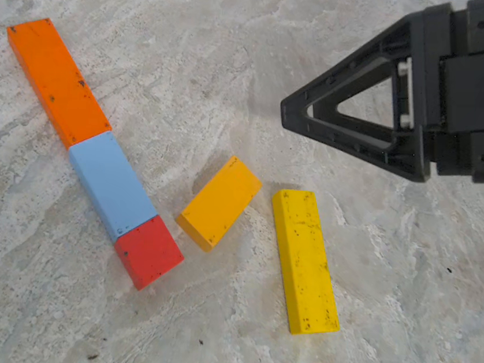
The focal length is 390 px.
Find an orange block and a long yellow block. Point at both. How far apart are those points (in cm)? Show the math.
Orange block: at (74, 113), depth ≈ 24.4 cm
Long yellow block: at (309, 296), depth ≈ 25.1 cm
Difference in the image plane ≈ 18.6 cm
Depth difference = 25.1 - 24.4 = 0.7 cm
Total distance = √(difference in the image plane² + depth difference²) = √(18.6² + 0.7²) = 18.6 cm
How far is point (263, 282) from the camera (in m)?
0.260
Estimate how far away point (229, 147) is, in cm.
29.4
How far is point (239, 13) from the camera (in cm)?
35.6
